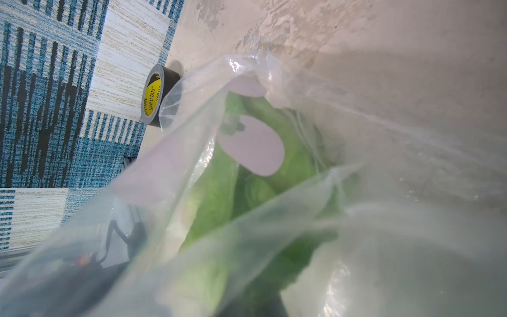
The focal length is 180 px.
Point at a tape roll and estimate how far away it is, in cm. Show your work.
Pixel: (162, 78)
Opposite edges: (144, 123), (167, 68)
Size in the image = √((167 − 144)² + (123 − 68)²) = 60 px
Physical size ≈ 10.4 cm
Depth = focal length × physical size ÷ size in the image = 180 × 10.4 ÷ 60 = 31.2 cm
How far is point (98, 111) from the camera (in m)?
0.425
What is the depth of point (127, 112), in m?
0.464
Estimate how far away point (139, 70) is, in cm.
43.4
